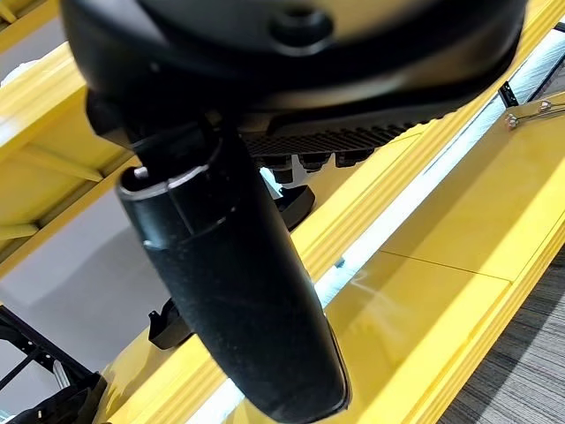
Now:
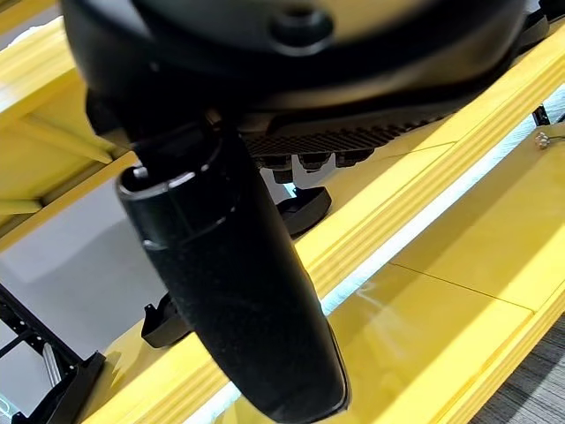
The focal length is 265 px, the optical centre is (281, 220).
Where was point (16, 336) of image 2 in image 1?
[25, 356]
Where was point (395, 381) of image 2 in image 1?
[390, 359]
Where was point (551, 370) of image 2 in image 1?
[536, 336]
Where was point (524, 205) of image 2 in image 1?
[498, 184]
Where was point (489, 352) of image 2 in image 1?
[473, 322]
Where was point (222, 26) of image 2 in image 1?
on the gripper
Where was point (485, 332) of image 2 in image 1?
[469, 305]
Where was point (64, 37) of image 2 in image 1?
[55, 71]
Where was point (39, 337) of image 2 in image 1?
[48, 355]
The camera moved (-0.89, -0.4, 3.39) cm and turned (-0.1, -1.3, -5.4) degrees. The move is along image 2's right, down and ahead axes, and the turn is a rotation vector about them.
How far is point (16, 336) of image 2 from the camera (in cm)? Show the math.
Same point in image 1: (25, 356)
Lens distortion: small
With the camera's turn undone = (25, 356) rotated by (0.1, 1.3, 5.4) degrees = (25, 329)
Disparity in x = 25 - 16 = 9 px, too small to triangulate
Depth by eye ≈ 66.6 cm
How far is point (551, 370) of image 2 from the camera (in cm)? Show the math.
Same point in image 1: (536, 336)
Lens distortion: too large to triangulate
Depth by eye ≈ 54.2 cm
